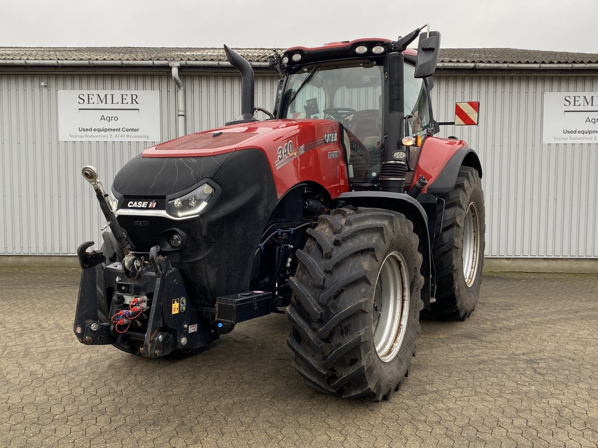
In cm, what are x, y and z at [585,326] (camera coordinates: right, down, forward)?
(286, 102, 569)

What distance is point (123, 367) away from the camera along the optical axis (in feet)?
14.6

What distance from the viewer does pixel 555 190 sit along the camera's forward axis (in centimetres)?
899

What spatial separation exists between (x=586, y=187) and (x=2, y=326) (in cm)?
828

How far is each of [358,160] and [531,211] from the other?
216 inches

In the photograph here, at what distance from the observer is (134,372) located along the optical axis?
434 cm

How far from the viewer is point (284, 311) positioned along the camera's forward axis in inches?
161

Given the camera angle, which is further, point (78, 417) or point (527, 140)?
point (527, 140)

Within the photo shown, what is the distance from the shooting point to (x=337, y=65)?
15.5 feet

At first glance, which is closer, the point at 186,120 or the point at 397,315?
the point at 397,315

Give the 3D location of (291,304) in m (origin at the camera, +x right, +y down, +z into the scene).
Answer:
(-0.04, 0.48, 3.39)

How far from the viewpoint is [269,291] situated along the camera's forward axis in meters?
3.74

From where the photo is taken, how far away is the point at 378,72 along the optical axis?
15.1 feet

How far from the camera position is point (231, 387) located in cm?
402

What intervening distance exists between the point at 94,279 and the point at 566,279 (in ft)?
23.6

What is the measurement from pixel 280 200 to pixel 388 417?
4.99ft

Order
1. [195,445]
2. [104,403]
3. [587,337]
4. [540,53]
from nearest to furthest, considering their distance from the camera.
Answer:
1. [195,445]
2. [104,403]
3. [587,337]
4. [540,53]

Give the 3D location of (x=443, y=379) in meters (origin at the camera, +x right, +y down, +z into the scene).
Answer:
(1.05, 1.13, 4.16)

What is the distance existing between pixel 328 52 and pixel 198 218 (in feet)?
6.80

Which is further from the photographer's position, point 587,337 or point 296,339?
point 587,337

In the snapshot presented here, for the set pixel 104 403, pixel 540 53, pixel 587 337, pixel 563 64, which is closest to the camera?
pixel 104 403

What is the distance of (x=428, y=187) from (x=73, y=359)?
337cm

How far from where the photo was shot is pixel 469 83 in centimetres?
903
